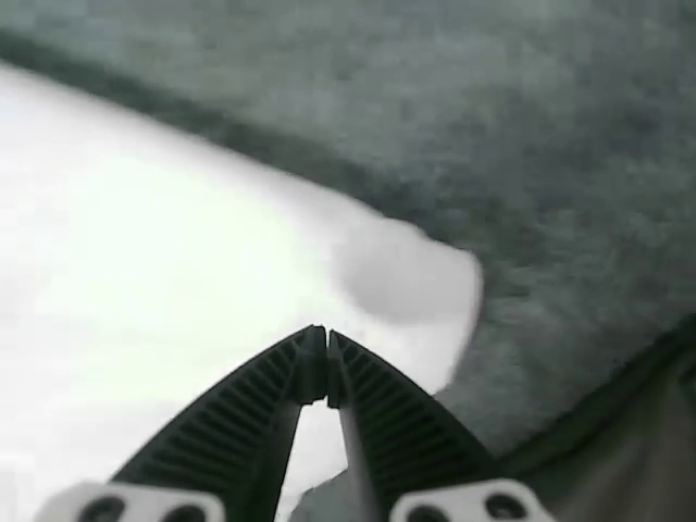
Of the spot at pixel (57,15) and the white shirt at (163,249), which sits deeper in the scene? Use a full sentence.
Ranking the spot at pixel (57,15) and the white shirt at (163,249) by depth, the farther comes out as the white shirt at (163,249).
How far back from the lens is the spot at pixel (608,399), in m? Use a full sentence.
Along the camera's viewing axis, the spot at pixel (608,399) is 0.170 m out.
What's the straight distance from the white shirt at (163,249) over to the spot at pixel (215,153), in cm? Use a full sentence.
Measured in 3D, the distance from the white shirt at (163,249) to the spot at pixel (215,153) is 3.5 cm.
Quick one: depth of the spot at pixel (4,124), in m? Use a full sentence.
From where the picture was taken, the spot at pixel (4,124) is about 0.137 m away.
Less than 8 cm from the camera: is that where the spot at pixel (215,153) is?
No.
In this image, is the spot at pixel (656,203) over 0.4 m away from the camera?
No.
